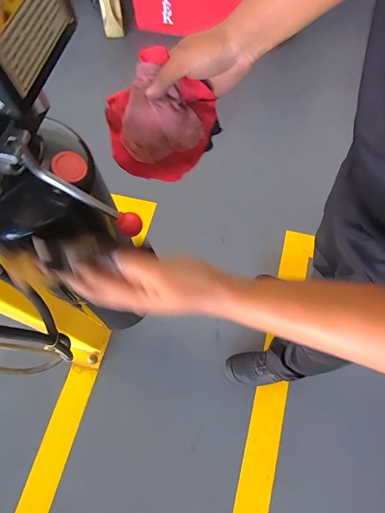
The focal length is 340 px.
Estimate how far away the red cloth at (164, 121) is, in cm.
46.7
